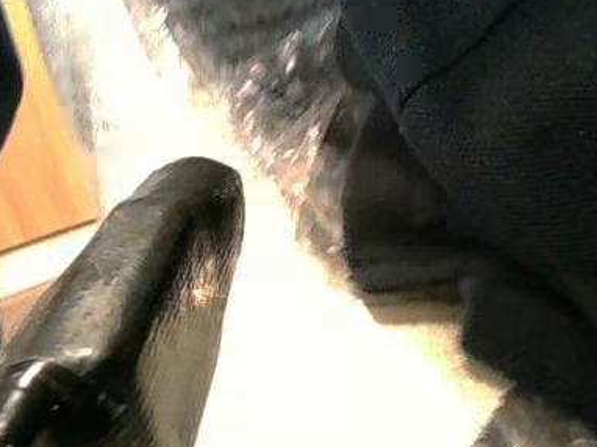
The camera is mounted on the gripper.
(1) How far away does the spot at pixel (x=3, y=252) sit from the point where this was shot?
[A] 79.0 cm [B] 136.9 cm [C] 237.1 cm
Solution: [B]
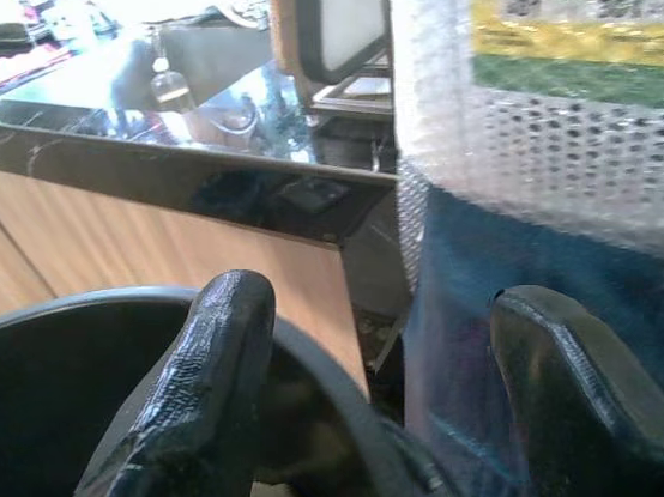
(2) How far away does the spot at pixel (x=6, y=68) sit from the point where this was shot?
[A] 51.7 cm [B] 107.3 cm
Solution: [B]
